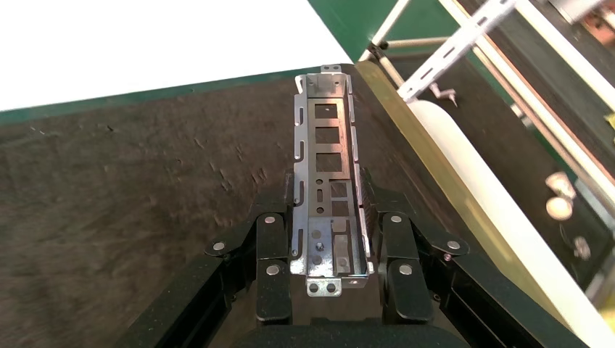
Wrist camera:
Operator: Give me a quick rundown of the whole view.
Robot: A black two-sided gripper is around a long, shiny metal bracket with rectangular cutouts, above a dark, scuffed surface. A yellowish strip runs along the right side of that surface, with pale bars and a blurry work area beyond it. The top left is a bright white area with a green edge.
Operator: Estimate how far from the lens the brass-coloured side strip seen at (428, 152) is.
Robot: about 39.3cm
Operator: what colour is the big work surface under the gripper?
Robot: It's a dark brown, close to black.
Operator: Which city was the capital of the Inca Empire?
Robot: Cusco, in what is now Peru, was the Inca capital.
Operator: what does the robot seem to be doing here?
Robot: It seems to be holding a slotted metal part between its jaws over a conveyor-like surface, either picking it up or placing it.
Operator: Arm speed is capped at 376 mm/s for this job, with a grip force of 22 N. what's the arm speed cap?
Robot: 376 mm/s
